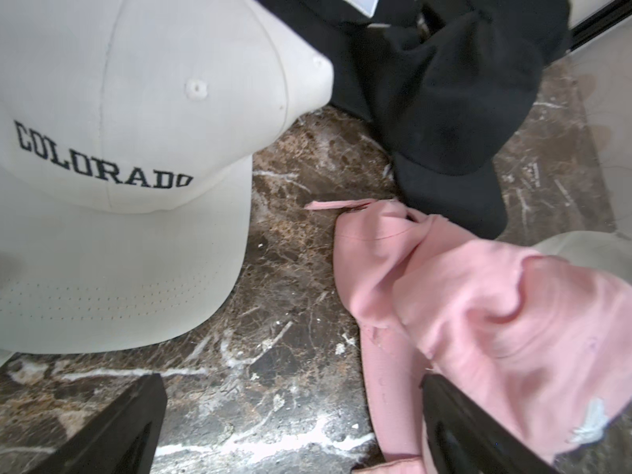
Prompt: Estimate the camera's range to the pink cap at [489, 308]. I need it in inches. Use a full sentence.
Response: The pink cap at [489, 308] appears at a camera distance of 6.5 in.

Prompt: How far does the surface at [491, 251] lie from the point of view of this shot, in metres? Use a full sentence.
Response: In this image, the depth of the surface at [491, 251] is roughly 0.170 m.

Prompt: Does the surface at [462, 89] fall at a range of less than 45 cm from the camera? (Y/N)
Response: Y

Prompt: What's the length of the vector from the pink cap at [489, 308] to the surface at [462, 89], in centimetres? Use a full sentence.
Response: The vector from the pink cap at [489, 308] to the surface at [462, 89] has a length of 15.3 cm.

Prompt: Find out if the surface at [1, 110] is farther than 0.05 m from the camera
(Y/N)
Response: Y

